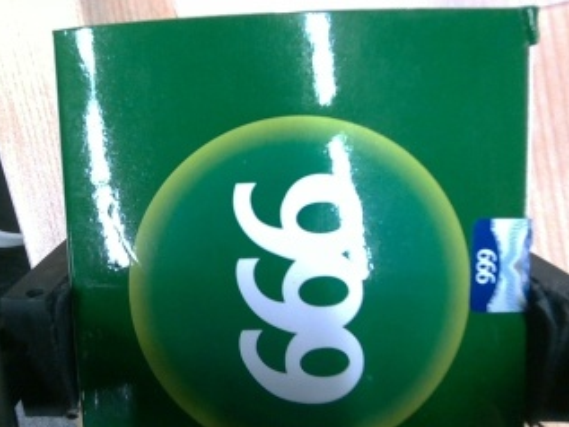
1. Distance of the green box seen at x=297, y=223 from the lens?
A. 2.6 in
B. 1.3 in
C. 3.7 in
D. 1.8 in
A.
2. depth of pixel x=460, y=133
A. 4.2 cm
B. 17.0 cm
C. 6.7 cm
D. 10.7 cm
C.
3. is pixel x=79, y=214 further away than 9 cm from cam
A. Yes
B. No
B.
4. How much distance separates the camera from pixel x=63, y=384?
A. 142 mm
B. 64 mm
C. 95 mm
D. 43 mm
B.
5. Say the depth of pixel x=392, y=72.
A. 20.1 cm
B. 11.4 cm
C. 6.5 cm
C.
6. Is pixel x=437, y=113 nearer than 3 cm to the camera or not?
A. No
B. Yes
A.
